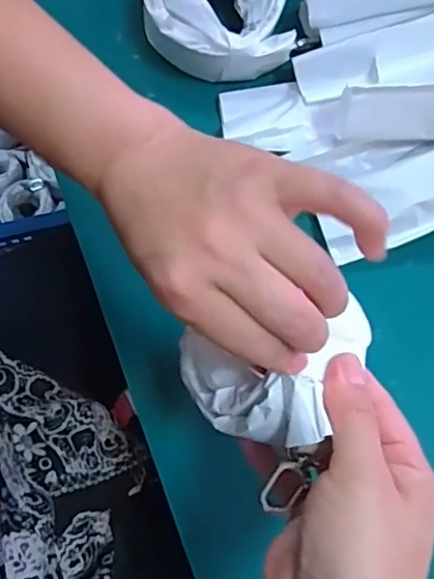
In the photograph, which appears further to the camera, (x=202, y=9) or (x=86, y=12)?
(x=86, y=12)

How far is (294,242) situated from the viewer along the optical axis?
0.222 meters

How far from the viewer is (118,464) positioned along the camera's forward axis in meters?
0.459

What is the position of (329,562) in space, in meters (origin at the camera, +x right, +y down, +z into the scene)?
(0.040, 0.100, 0.230)

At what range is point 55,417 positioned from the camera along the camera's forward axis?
0.439 m

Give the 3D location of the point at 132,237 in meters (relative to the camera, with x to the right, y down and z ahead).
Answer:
(-0.036, -0.022, 0.238)

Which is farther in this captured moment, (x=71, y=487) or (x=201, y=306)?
(x=71, y=487)

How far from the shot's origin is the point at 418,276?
41.0 cm

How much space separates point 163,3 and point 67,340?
0.328 meters

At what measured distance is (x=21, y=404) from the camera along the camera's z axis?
43.1 centimetres

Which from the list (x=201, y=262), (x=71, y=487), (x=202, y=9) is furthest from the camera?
(x=71, y=487)

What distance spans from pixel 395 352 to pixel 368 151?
5.27 inches

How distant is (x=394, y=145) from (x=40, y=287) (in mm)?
344

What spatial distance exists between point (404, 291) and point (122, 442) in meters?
0.244

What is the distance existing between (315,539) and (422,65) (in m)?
0.305

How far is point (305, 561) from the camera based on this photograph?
235 mm

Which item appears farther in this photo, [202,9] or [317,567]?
[202,9]

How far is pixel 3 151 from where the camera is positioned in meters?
1.021

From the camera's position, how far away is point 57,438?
1.420ft

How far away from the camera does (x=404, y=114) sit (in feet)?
1.214

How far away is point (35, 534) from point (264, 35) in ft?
1.061

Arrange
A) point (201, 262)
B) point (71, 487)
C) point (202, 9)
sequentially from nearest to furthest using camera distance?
point (201, 262) → point (202, 9) → point (71, 487)

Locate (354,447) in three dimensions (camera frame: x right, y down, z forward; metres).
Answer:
(0.053, 0.061, 0.243)
